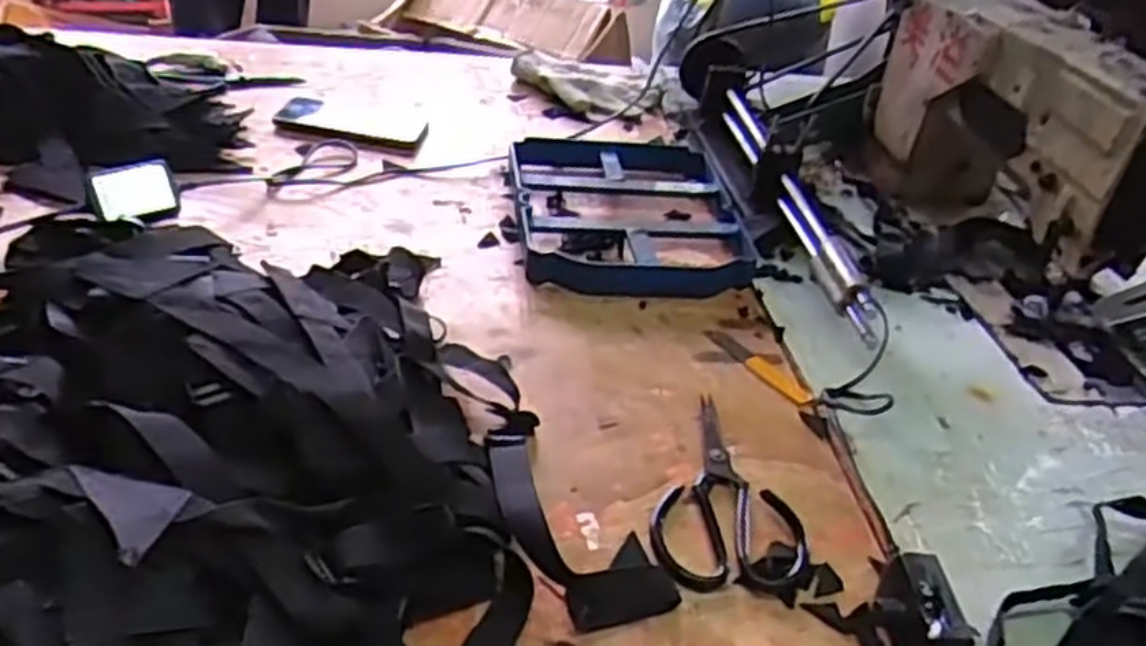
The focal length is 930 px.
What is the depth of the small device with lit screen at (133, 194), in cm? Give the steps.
Edges: (87, 192), (178, 192)
Real size parallel to the image plane ~ 8.1 cm
Apparent size = 178 - 87 = 91 px
Distance = focal length * real size / apparent size = 930 * 8.1 / 91 = 82.8 cm
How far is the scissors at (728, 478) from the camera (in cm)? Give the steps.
Edges: (707, 396), (707, 592)
Real size parallel to the image plane ~ 14.0 cm
Apparent size = 592 - 396 = 196 px
Distance = focal length * real size / apparent size = 930 * 14.0 / 196 = 66.4 cm
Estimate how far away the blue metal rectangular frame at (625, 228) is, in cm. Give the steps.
Edges: (513, 212), (744, 225)
Real size parallel to the image plane ~ 23.1 cm
Apparent size = sqrt((744 - 513)**2 + (225 - 212)**2) = 231 px
Distance = focal length * real size / apparent size = 930 * 23.1 / 231 = 93.0 cm
